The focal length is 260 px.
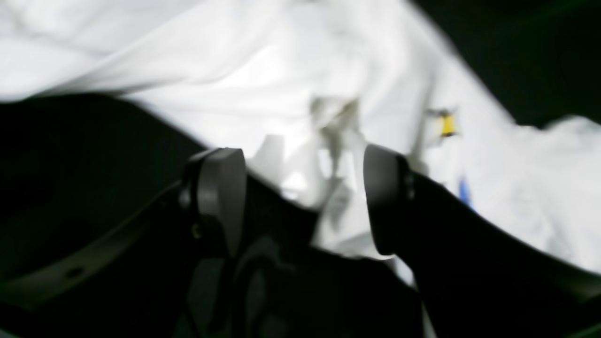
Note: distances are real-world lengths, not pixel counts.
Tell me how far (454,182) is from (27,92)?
339 millimetres

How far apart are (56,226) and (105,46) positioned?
0.447ft

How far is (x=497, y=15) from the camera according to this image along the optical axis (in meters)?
0.236

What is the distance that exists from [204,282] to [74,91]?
0.170 metres

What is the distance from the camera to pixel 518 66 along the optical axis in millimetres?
236

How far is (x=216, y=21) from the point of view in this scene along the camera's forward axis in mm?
203

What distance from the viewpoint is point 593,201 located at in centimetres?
24.0

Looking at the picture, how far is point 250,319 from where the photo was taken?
0.642 ft

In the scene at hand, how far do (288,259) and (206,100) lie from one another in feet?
0.456

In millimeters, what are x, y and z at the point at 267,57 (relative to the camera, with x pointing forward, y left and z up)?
(207, 27, 90)

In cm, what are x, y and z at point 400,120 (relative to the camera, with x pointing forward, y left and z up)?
(21.9, -8.4, 4.1)

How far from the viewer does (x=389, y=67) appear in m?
0.220

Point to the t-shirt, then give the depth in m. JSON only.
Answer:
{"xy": [281, 71], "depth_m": 0.208}

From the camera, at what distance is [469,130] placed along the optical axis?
22.6cm

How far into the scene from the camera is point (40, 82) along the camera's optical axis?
7.21 inches
